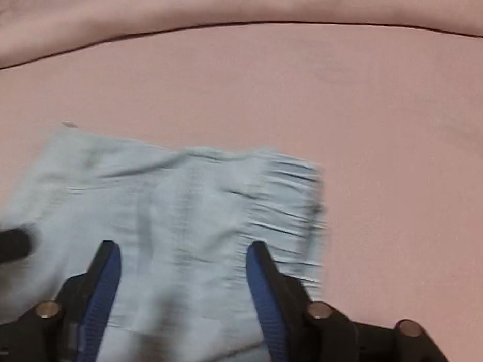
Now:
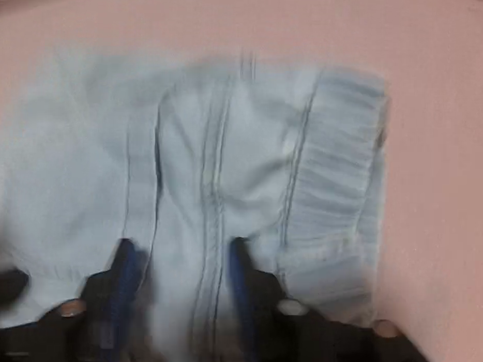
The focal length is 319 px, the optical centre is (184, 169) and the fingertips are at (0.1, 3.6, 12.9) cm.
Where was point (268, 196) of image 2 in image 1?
[223, 257]
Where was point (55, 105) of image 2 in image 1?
[59, 181]
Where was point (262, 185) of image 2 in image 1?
[218, 249]
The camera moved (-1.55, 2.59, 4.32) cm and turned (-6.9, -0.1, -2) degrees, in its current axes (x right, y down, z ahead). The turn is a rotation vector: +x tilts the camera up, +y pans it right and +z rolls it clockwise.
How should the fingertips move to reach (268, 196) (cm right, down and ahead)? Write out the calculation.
Same point in image 1: (223, 257)
Lens distortion: small
Without the rotation = (223, 257) rotated by (6.9, 0.1, 2) degrees = (220, 218)
Parallax in x = 220 - 268 = -48 px
Pixels from centre = 220 - 184 = 36 px
Depth = (focal length * move right - pixels from centre * move ahead) / parallax = (319 * (-1.55) - 36 * 4.32) / (-48) = (-494.45 - 155.52) / (-48) = -649.97 / (-48) = 13.5 cm
Right of the camera ~ 3.7 cm
Down from the camera ~ 1.2 cm
Offset = (right, down, depth) - fingertips = (3.7, 1.2, 13.5) - (0.1, 3.6, 12.9) = (3.6, -2.4, 0.6) cm
Between the fingers? no
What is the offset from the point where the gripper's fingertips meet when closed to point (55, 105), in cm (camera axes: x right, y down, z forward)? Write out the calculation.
Same point in image 1: (59, 181)
Lens distortion: too large to triangulate
Estimated depth ~ 21.3 cm
Right of the camera ~ -9.3 cm
Down from the camera ~ -4.7 cm
Offset = (right, down, depth) - fingertips = (-9.3, -4.7, 21.3) - (0.1, 3.6, 12.9) = (-9.4, -8.3, 8.4) cm
Between the fingers? no
